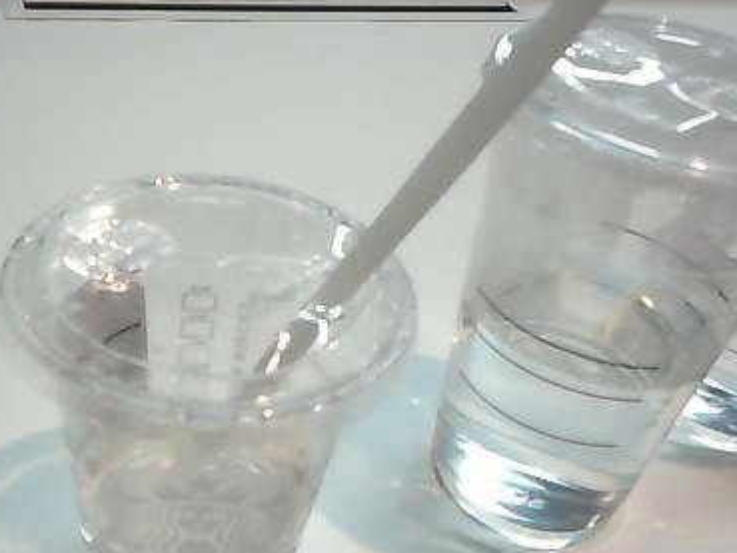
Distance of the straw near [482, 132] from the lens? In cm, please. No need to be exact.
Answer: 18
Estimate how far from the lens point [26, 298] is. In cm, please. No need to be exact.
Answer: 19
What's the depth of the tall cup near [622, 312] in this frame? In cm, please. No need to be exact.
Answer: 24
